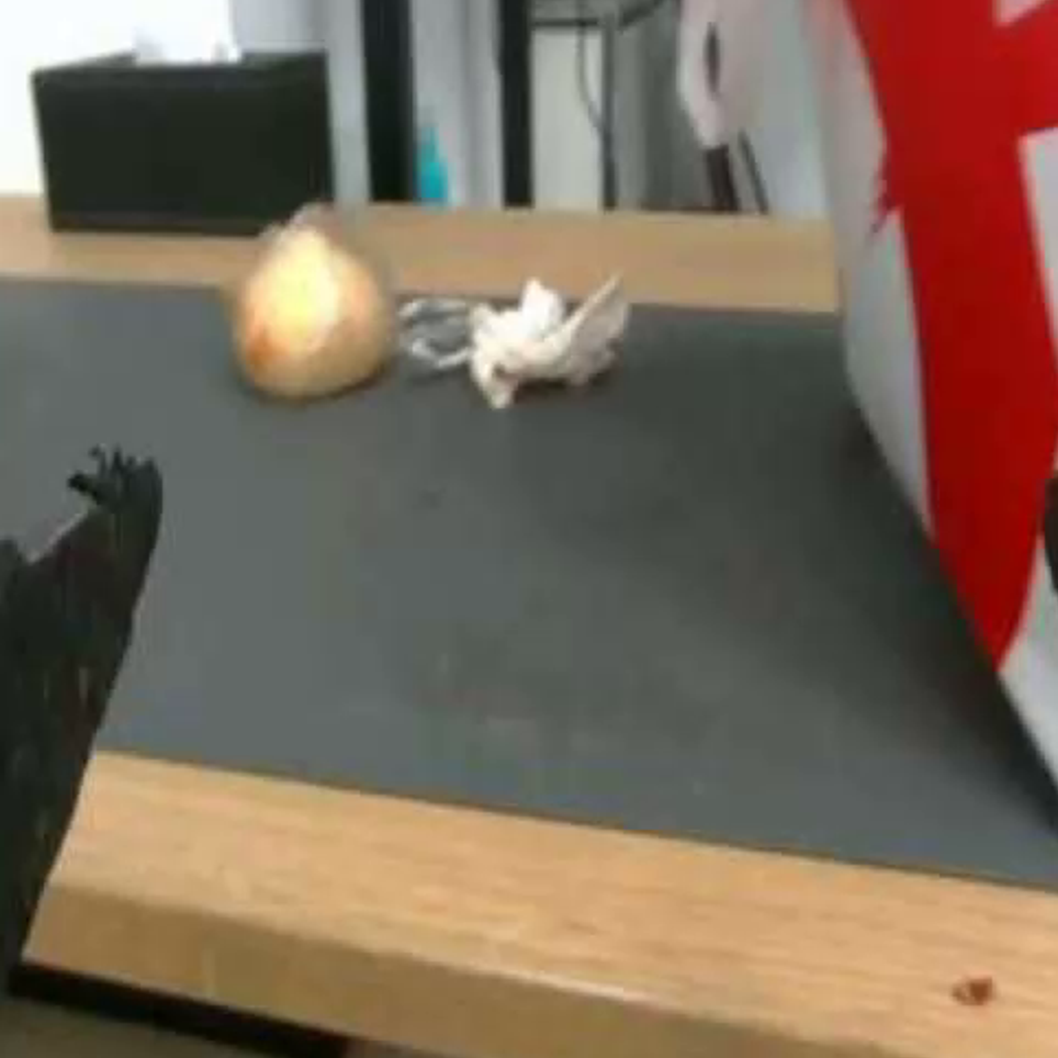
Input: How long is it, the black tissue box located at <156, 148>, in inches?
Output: Somewhere around 9.0 in.
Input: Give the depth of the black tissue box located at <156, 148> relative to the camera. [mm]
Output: The black tissue box located at <156, 148> sits about 832 mm away.
